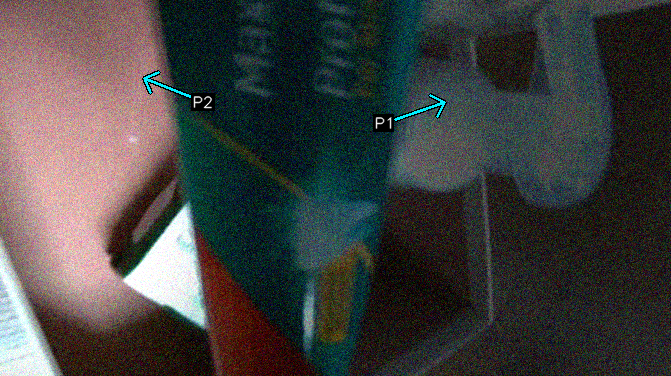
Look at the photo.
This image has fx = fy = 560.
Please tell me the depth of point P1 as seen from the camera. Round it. Point P1 sits about 18 centimetres away.
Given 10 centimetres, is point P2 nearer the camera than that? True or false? false
